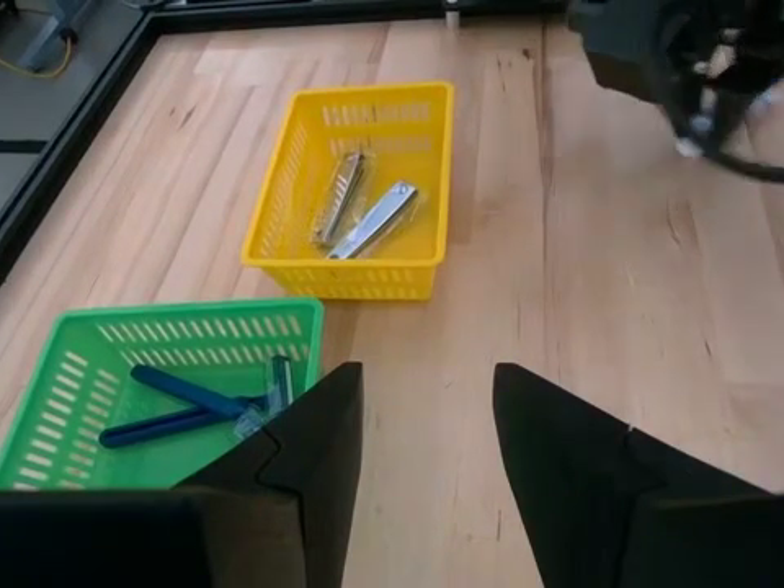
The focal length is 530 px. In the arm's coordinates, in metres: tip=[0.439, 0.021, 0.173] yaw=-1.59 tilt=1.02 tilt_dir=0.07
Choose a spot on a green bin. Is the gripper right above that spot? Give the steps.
Green bin: pixel (71, 410)
Where the gripper would land: (459, 567)
Gap right in the picture ≈ -0.202 m
Gap up in the picture ≈ 0.075 m
Picture right, in the arm's axes = (cos(yaw), sin(yaw)) = (cos(-1.59), sin(-1.59)) = (-0.019, -1.000)
Picture up, in the arm's axes = (-sin(yaw), cos(yaw)) = (1.000, -0.019)
Move = gap right * picture right + gap up * picture up = -0.202 * (-0.019, -1.000) + 0.075 * (1.000, -0.019) = (0.079, 0.201) m
Target = tip + move = (0.439, 0.021) + (0.079, 0.201) = (0.518, 0.222) m
Length of the move = sqrt(0.079^2 + 0.201^2) = 0.216 m
Lined up (within 0.02 m)? 0.216 >= 0.02, so no
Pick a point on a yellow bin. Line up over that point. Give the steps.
Yellow bin: pixel (348, 270)
Where the gripper would land: (459, 567)
Gap right in the picture ≈ -0.046 m
Gap up in the picture ≈ 0.136 m
Picture right, in the arm's axes = (cos(yaw), sin(yaw)) = (cos(-1.59), sin(-1.59)) = (-0.019, -1.000)
Picture up, in the arm's axes = (-sin(yaw), cos(yaw)) = (1.000, -0.019)
Move = gap right * picture right + gap up * picture up = -0.046 * (-0.019, -1.000) + 0.136 * (1.000, -0.019) = (0.137, 0.043) m
Target = tip + move = (0.439, 0.021) + (0.137, 0.043) = (0.576, 0.064) m
Length of the move = sqrt(0.137^2 + 0.043^2) = 0.144 m
Lined up already (within 0.02 m)? 0.144 >= 0.02, so no
